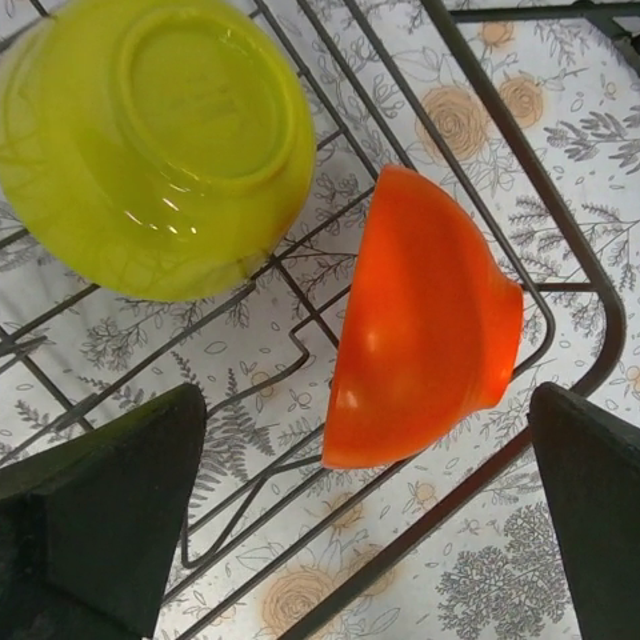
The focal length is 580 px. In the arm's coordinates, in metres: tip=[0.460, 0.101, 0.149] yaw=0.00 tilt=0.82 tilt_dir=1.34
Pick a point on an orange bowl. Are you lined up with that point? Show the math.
Orange bowl: at (436, 306)
Where the gripper would land if it went straight down: (353, 386)
Error right in the picture ~ 0.026 m
Error up in the picture ~ 0.023 m
Picture right, in the arm's axes = (cos(yaw), sin(yaw)) = (cos(0.00), sin(0.00)) = (1.000, 0.000)
Picture up, in the arm's axes = (-sin(yaw), cos(yaw)) = (0.000, 1.000)
Move = error right * picture right + error up * picture up = 0.026 * (1.000, 0.000) + 0.023 * (0.000, 1.000) = (0.026, 0.023) m
New position = tip + move = (0.460, 0.101) + (0.026, 0.023) = (0.486, 0.124) m
Length of the move = sqrt(0.026**2 + 0.023**2) = 0.035 m
Lined up (within 0.02 m)? 0.035 >= 0.02, so no
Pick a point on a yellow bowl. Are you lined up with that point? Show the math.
Yellow bowl: at (150, 126)
Where the gripper would land if it went straight down: (353, 386)
Error right in the picture ~ -0.056 m
Error up in the picture ~ 0.076 m
Picture right, in the arm's axes = (cos(yaw), sin(yaw)) = (cos(0.00), sin(0.00)) = (1.000, 0.000)
Picture up, in the arm's axes = (-sin(yaw), cos(yaw)) = (0.000, 1.000)
Move = error right * picture right + error up * picture up = -0.056 * (1.000, 0.000) + 0.076 * (0.000, 1.000) = (-0.056, 0.076) m
New position = tip + move = (0.460, 0.101) + (-0.056, 0.076) = (0.404, 0.177) m
Length of the move = sqrt((-0.056)**2 + 0.076**2) = 0.094 m
Lined up (within 0.02 m)? 0.094 >= 0.02, so no
